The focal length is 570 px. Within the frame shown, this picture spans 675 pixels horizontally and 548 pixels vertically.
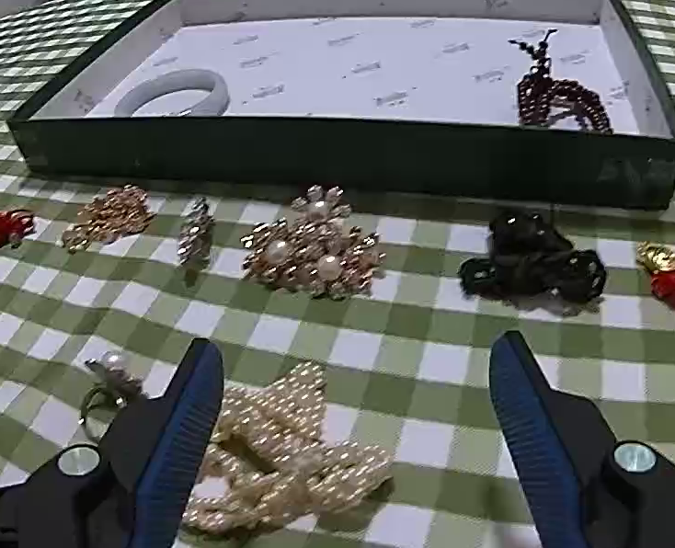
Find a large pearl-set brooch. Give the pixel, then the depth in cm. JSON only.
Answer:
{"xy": [316, 258], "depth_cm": 20.0}

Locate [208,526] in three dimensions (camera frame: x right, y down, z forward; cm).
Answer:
(-3.5, 6.9, 13.9)

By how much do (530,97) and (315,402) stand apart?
17.5 cm

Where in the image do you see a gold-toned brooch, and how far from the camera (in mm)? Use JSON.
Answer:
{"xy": [109, 215], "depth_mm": 241}

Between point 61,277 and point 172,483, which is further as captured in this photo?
point 61,277

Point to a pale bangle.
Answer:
(178, 94)

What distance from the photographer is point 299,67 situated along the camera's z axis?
32.9 cm

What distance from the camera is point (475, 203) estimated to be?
0.734 feet

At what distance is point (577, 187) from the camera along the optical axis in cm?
20.7

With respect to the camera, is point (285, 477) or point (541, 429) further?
point (285, 477)

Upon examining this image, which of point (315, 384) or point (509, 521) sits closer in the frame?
point (509, 521)

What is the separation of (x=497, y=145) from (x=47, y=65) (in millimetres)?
397

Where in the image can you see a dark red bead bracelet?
(555, 103)

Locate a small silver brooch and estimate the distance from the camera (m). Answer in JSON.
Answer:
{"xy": [196, 231], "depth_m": 0.222}

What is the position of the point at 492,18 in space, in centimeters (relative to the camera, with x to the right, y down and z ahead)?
(10.8, -17.5, 35.2)

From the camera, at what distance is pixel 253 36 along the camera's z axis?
0.376 meters

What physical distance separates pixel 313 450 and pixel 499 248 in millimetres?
97

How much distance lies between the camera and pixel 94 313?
0.673 feet

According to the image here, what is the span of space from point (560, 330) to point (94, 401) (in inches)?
6.14

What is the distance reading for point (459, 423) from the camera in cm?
15.9

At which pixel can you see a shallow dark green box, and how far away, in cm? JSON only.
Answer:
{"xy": [353, 154], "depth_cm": 22.2}

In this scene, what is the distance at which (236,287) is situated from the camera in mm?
209

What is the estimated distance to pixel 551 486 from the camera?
0.260ft
